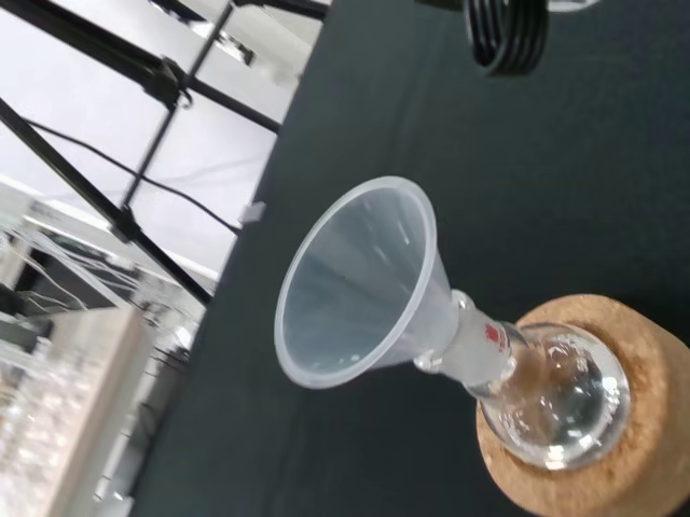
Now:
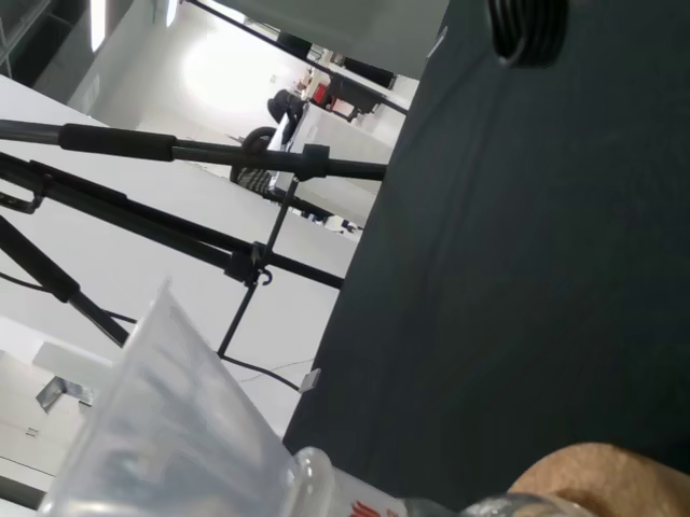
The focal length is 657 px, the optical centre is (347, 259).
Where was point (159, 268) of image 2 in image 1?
[18, 61]
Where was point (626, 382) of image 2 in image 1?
[593, 254]
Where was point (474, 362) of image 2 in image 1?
[453, 222]
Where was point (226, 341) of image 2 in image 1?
[146, 162]
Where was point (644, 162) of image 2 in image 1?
[621, 90]
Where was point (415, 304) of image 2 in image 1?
[382, 162]
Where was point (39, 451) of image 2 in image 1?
out of view
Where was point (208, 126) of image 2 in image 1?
out of view
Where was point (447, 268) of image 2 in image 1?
[419, 136]
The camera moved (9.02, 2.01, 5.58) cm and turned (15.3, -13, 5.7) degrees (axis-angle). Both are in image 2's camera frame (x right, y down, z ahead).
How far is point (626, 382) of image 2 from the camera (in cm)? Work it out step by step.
Same point in image 1: (593, 254)
Lens distortion: small
Without the rotation = (593, 254) rotated by (-15.3, 13, -5.7) degrees = (802, 407)
Parallax in x = 802 - 626 = 176 px
Pixels from centre = 802 - 347 = 455 px
Depth = (focal length * move right - pixels from centre * move ahead) / parallax = (657 * 9.02 - 455 * 5.58) / 176 = (5926.14 - 2538.9) / 176 = 3387.24 / 176 = 19.2 cm
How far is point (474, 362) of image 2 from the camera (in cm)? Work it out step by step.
Same point in image 1: (453, 222)
Lens distortion: small
Without the rotation = (453, 222) rotated by (-15.3, 13, -5.7) degrees = (624, 384)
Parallax in x = 624 - 474 = 150 px
Pixels from centre = 624 - 347 = 277 px
Depth = (focal length * move right - pixels from centre * move ahead) / parallax = (657 * 9.02 - 277 * 5.58) / 150 = (5926.14 - 1545.66) / 150 = 4380.48 / 150 = 29.2 cm
